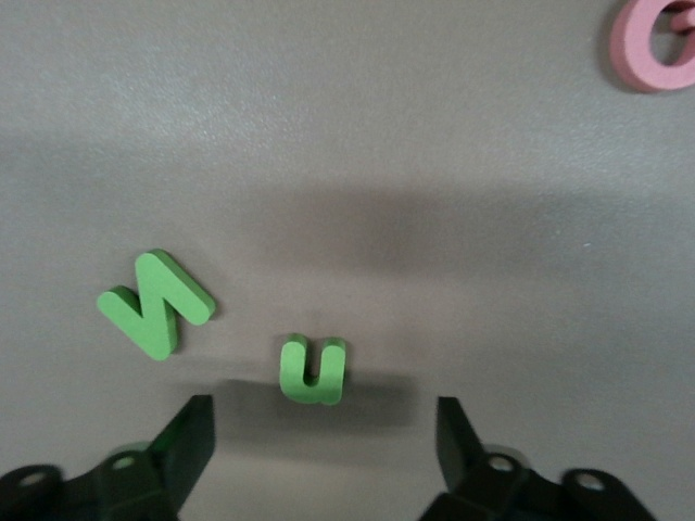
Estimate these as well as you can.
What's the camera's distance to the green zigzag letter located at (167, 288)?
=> Approx. 146 millimetres
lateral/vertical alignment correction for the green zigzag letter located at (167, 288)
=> Left: 53 millimetres, up: 56 millimetres
